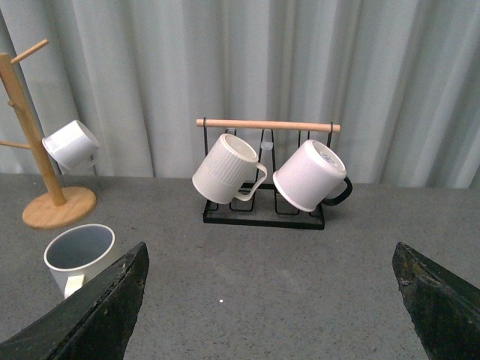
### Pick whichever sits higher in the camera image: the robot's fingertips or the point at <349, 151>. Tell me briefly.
In the camera image, the point at <349, 151> appears higher than the robot's fingertips.

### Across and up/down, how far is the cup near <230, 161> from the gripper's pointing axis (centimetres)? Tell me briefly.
You'd move 2.5 cm to the left and 13.7 cm down.

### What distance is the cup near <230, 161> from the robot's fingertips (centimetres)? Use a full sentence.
The straight-line distance between the gripper tips and the cup near <230, 161> is 37.8 cm.

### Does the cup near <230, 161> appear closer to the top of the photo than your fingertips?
Yes.

